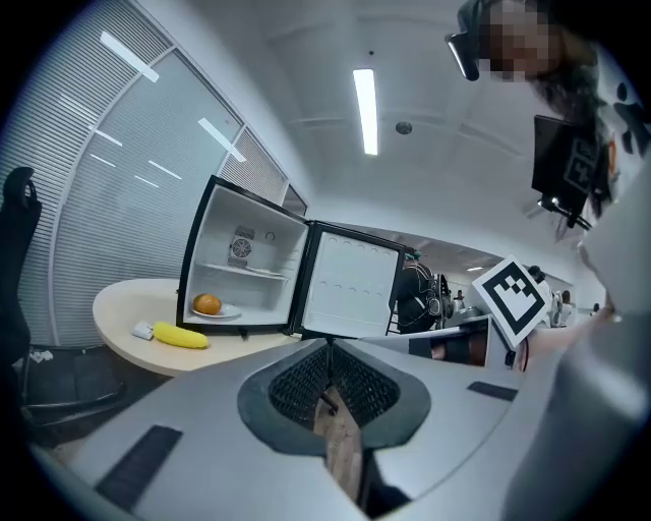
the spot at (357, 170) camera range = 3.02 m
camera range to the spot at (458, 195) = 2.34 m
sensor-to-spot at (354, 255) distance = 0.60 m
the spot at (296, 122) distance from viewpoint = 1.99 m
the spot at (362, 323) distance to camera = 0.57 m
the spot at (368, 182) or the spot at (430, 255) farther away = The spot at (430, 255)
